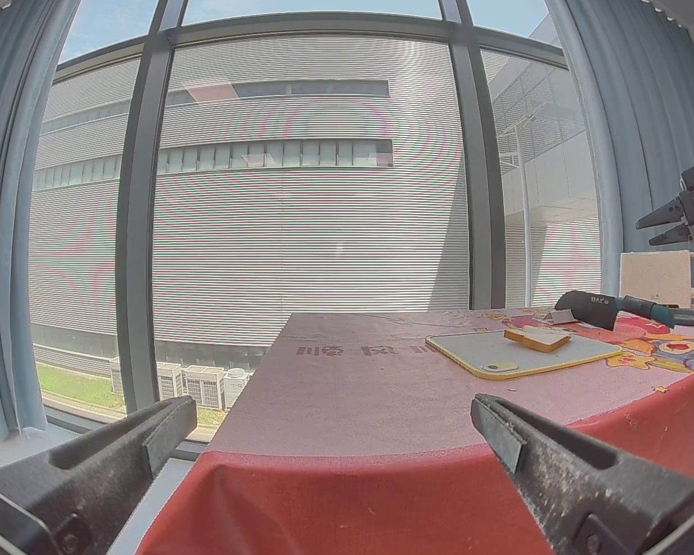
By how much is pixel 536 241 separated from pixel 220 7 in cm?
195.5

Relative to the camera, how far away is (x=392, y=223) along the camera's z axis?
3.946 ft

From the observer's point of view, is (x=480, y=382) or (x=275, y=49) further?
(x=275, y=49)

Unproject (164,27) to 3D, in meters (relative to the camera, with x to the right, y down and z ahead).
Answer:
(-0.865, -1.211, 0.955)

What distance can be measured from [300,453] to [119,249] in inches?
47.64

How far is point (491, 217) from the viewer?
105.2 cm

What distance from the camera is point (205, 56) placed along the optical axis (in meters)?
1.09

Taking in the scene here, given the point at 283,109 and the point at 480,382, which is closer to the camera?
the point at 480,382

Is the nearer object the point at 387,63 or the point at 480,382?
the point at 480,382

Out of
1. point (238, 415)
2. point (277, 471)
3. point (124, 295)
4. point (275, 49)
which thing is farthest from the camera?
point (275, 49)

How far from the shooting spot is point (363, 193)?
1.19 m

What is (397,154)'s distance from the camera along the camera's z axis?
118.6cm

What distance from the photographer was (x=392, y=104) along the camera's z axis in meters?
1.17

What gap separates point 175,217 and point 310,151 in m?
0.66

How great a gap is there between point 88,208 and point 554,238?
2.21m

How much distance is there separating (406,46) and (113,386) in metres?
2.19

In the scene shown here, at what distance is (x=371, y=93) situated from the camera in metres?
1.16

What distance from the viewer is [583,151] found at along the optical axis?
3.850ft

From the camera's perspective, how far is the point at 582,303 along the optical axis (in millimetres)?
518

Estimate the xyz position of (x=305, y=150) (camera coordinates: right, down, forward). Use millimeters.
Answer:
(-170, -535, 1160)

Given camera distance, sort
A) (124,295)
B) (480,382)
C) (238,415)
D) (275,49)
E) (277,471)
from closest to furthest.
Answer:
1. (277,471)
2. (238,415)
3. (480,382)
4. (124,295)
5. (275,49)

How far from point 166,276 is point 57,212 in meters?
0.76

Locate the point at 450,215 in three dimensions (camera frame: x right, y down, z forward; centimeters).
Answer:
(44.6, -26.0, 121.5)
